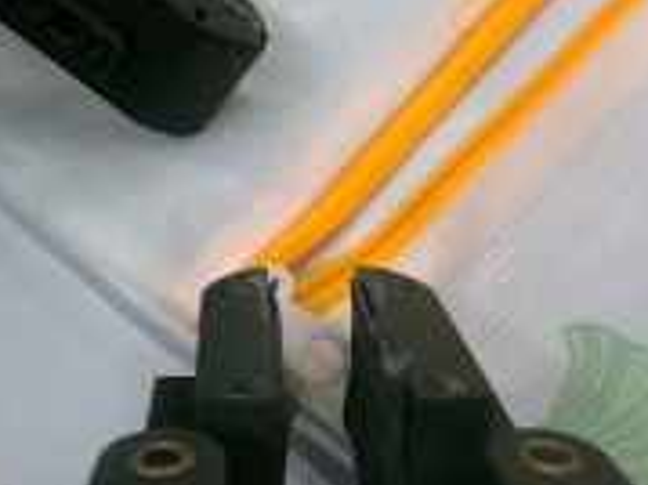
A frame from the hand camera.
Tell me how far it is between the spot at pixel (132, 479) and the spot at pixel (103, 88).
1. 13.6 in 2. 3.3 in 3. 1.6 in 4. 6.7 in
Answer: 2. 3.3 in
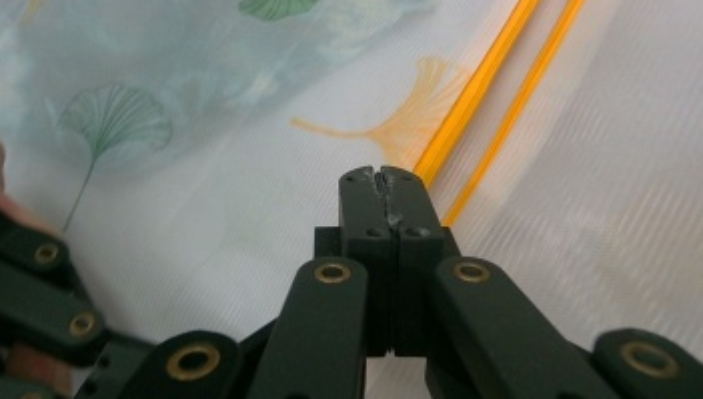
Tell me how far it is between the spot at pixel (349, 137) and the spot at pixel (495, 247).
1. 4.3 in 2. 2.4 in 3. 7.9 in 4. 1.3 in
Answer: 2. 2.4 in
